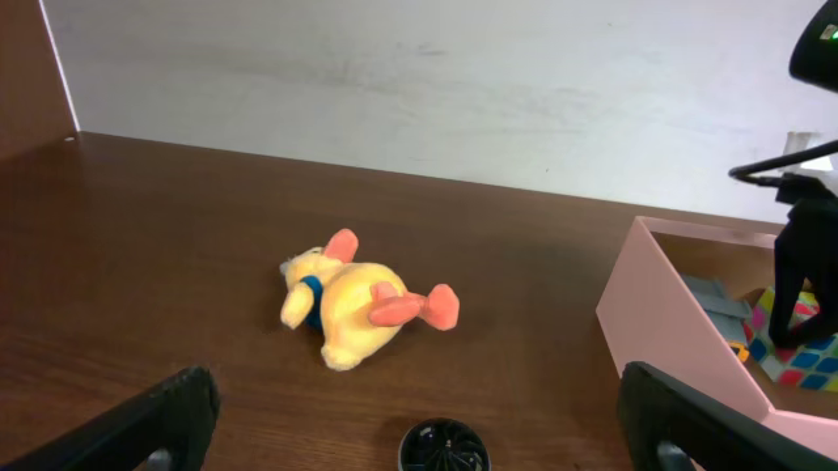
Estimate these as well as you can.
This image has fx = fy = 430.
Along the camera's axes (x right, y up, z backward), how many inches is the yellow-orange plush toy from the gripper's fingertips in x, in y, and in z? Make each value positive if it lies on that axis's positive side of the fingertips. (-1.8, -0.4, -8.0)
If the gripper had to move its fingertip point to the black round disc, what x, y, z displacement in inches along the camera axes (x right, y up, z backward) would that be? (0.6, -3.4, -5.8)
